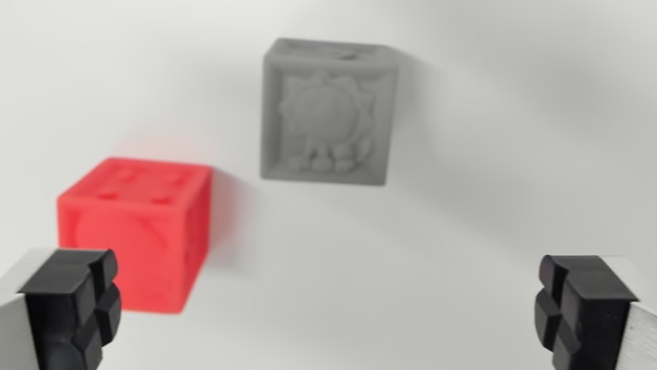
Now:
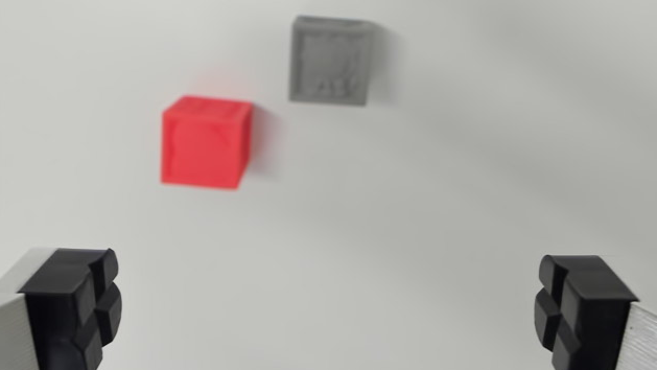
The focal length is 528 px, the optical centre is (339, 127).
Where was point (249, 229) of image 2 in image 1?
[210, 346]
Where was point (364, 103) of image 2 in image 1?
[382, 182]
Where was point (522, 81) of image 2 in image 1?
[617, 133]
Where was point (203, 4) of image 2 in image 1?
[131, 22]
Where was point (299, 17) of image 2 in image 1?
[277, 42]
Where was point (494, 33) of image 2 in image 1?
[577, 64]
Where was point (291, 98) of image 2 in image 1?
[266, 175]
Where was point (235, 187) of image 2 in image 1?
[180, 310]
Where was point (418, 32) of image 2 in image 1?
[461, 63]
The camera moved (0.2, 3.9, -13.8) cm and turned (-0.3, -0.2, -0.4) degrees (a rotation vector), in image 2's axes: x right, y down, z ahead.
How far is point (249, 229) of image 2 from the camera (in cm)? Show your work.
Match in image 1: (210, 346)
Lens distortion: small
Without the rotation = (210, 346) rotated by (0.3, 0.2, 0.4) degrees = (211, 342)
Parallax in y = 342 - 229 = 113 px
Pixels from centre = 342 - 127 = 215 px
Depth = (focal length · move down - pixels from centre · move ahead) / parallax = (528 · 3.9 - 215 · (-13.8)) / 113 = (2059.2 - (-2967)) / 113 = 5026.2 / 113 = 44.5 cm
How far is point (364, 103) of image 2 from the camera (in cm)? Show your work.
Match in image 1: (382, 182)
Lens distortion: small
Without the rotation = (382, 182) rotated by (0.3, 0.2, 0.4) degrees = (383, 180)
Parallax in y = 180 - 103 = 77 px
Pixels from centre = 180 - 127 = 53 px
Depth = (focal length · move down - pixels from centre · move ahead) / parallax = (528 · 3.9 - 53 · (-13.8)) / 77 = (2059.2 - (-731.4)) / 77 = 2790.6 / 77 = 36.2 cm
